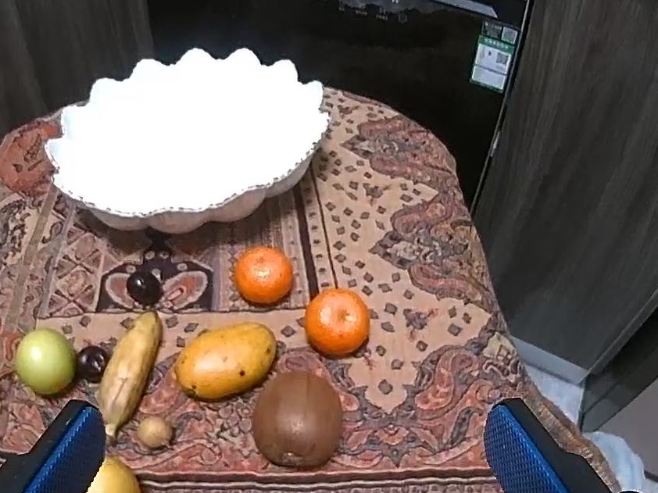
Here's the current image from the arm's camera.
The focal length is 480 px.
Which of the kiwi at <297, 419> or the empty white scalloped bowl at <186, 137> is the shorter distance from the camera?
The kiwi
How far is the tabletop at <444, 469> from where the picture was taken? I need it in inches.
11.5 in
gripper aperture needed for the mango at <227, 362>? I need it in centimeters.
4.8 cm
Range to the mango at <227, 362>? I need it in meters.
0.318 m
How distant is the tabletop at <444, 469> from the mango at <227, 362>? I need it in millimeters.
164 mm
